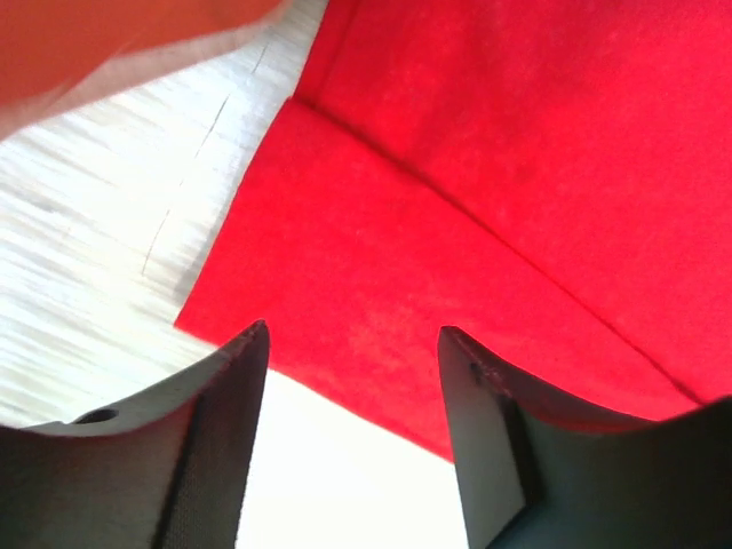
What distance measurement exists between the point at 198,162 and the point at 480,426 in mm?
156

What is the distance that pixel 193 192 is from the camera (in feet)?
0.649

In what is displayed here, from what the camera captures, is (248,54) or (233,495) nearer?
(233,495)

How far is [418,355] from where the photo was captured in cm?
22.9

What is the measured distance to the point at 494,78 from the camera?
0.530 feet

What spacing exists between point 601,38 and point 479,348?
11.6 centimetres

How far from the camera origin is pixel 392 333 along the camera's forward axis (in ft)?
0.738

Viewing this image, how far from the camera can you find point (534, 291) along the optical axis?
203 mm

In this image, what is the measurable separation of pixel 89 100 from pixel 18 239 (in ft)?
0.295

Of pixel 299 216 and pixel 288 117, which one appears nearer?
pixel 288 117

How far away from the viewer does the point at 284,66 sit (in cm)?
16.7

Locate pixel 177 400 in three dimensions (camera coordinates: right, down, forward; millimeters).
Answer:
(-34, 23, 81)

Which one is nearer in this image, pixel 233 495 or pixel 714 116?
pixel 233 495

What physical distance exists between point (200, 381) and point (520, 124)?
143mm

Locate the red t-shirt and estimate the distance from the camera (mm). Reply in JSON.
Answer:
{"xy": [480, 172], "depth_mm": 179}

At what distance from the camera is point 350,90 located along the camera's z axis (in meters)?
0.169

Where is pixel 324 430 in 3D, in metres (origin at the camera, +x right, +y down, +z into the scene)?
(-0.026, 0.093, 0.271)

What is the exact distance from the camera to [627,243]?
0.615 ft
